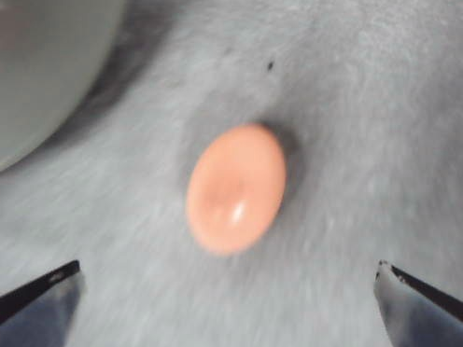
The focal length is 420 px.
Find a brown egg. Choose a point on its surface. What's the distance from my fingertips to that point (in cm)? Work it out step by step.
Where the fingertips would meet: at (231, 272), depth ≈ 13.4 cm
Brown egg: at (235, 192), depth ≈ 18.2 cm
Forward = object depth − fingertip depth = 18.2 − 13.4 = 4.8 cm
Right of the fingertips ≈ 0.2 cm
Down from the fingertips ≈ -2.5 cm
Distance = √(forward² + right² + down²) = √(4.8² + 0.2² + (-2.5)²) = 5.4 cm
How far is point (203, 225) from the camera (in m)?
0.190
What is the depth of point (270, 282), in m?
0.211
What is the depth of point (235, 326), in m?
0.212
